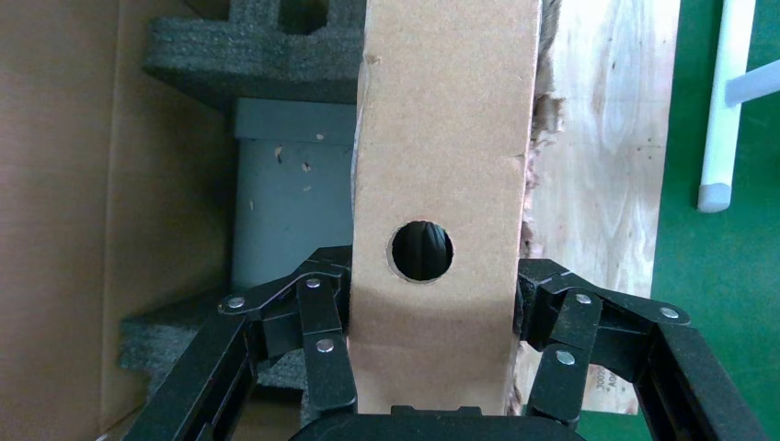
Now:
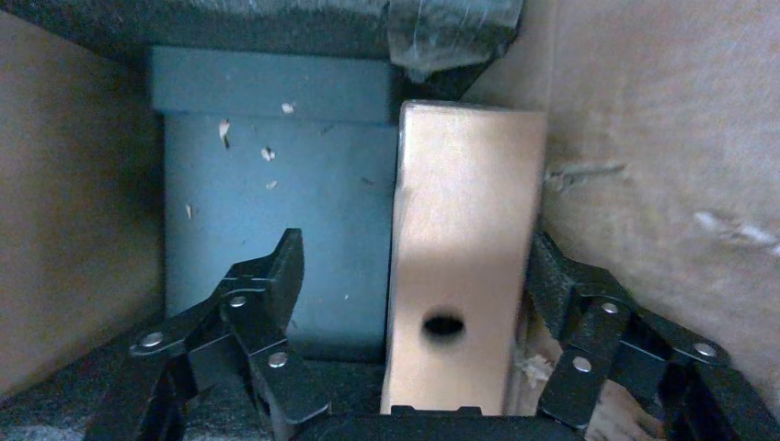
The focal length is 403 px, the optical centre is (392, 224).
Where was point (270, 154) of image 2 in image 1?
[308, 168]
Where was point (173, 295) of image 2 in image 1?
[236, 263]
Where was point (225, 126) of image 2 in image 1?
[279, 148]
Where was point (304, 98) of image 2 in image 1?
[331, 131]
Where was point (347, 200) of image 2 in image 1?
hidden
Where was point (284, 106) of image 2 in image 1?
[318, 135]
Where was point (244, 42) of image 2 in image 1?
[294, 96]
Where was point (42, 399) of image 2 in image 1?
[158, 314]
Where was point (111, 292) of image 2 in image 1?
[195, 260]
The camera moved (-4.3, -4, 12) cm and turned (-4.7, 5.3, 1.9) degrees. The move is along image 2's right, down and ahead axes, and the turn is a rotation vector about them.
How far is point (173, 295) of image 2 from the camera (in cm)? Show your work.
Match in image 1: (236, 263)
Lens distortion: small
Without the rotation = (236, 263) rotated by (4.7, -5.3, -1.9) degrees = (193, 237)
Shift in y = 237 − 295 = -58 px
Pixels from centre = 237 − 224 = 13 px
Depth = (focal length × move down − pixels from centre × move ahead) / shift = (403 × (-4) − 13 × 12) / (-58) = (-1612 − 156) / (-58) = -1768 / (-58) = 30.5 cm
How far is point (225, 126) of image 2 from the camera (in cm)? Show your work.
Match in image 1: (279, 148)
Lens distortion: small
Without the rotation = (279, 148) rotated by (4.7, -5.3, -1.9) degrees = (232, 115)
Shift in y = 115 − 126 = -11 px
Pixels from centre = 115 − 224 = -109 px
Depth = (focal length × move down − pixels from centre × move ahead) / shift = (403 × (-4) − (-109) × 12) / (-11) = (-1612 − (-1308)) / (-11) = -304 / (-11) = 27.6 cm
